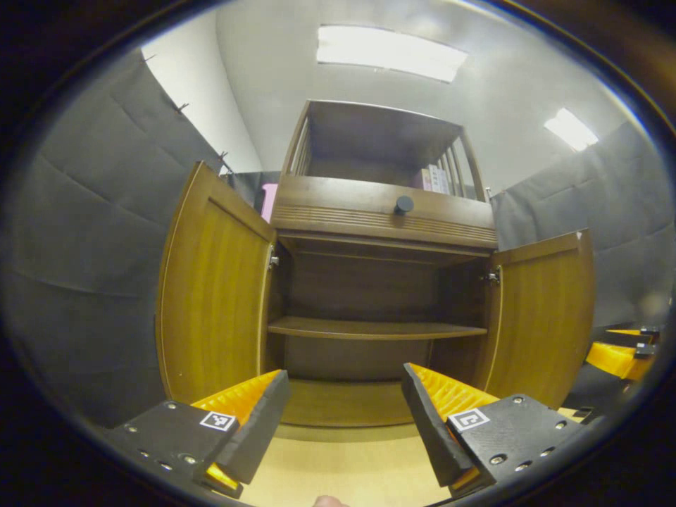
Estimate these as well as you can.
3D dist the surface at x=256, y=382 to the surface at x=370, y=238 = 6.6 inches
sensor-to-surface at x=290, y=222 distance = 8.2 inches
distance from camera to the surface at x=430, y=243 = 8.4 inches
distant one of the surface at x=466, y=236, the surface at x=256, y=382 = the surface at x=466, y=236
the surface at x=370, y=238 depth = 8.3 inches
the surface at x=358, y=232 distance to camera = 8.2 inches
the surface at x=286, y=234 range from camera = 8.3 inches
